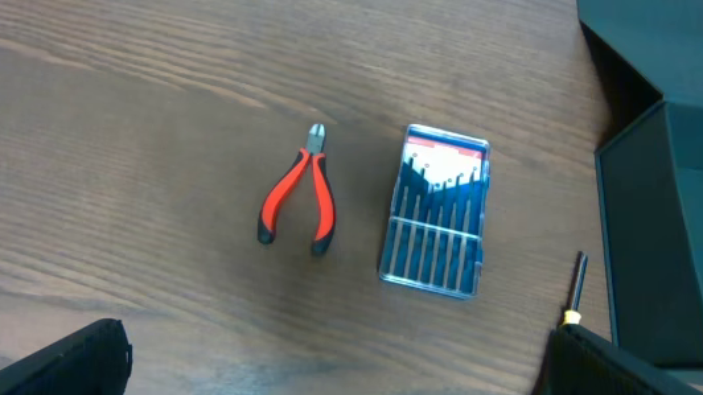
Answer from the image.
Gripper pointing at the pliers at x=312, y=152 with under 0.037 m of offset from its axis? No
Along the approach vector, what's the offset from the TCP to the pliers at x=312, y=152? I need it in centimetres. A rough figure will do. 25 cm
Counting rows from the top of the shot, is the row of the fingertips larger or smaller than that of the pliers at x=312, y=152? Larger
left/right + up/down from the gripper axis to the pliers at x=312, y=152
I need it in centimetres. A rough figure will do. 2 cm left, then 5 cm down
